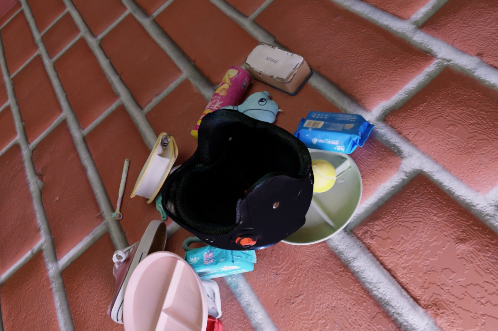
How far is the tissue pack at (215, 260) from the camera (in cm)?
87.6
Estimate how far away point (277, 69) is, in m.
1.055
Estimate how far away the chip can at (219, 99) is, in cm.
111.1
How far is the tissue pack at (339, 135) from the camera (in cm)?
89.6
